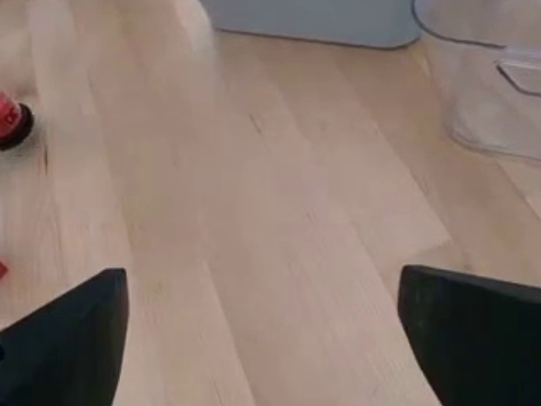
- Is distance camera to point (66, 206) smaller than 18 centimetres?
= no
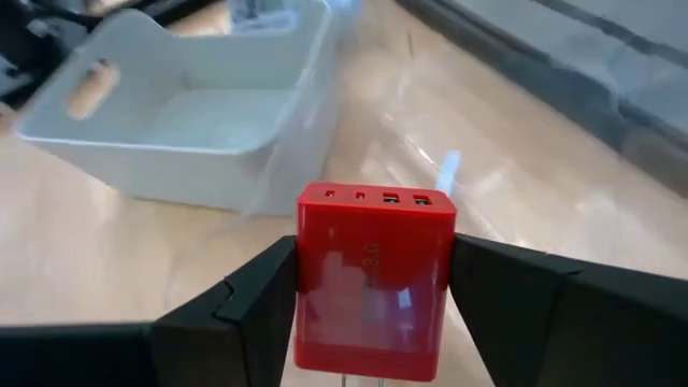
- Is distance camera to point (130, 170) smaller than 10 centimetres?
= no
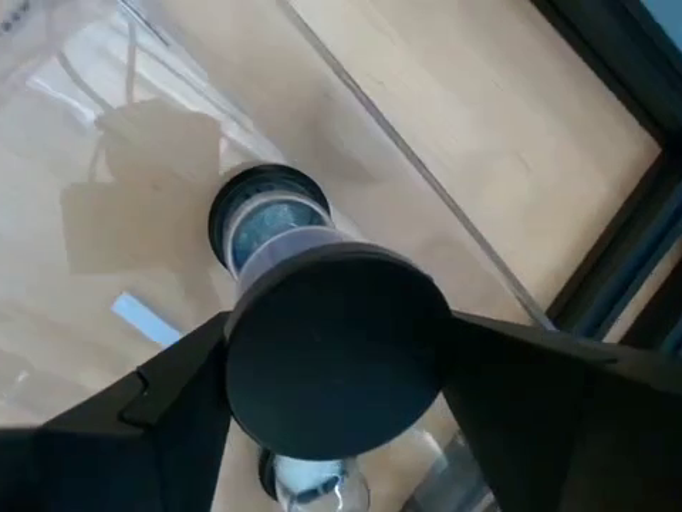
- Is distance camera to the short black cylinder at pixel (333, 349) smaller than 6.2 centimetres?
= no
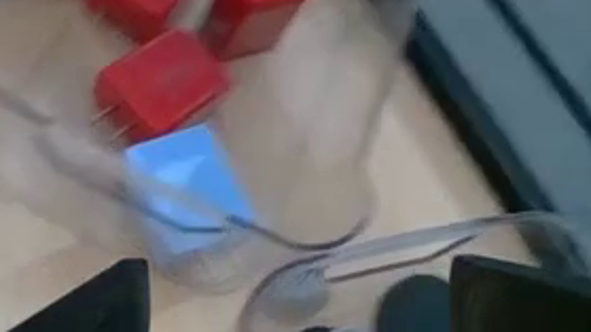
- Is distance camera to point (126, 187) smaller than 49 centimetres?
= yes
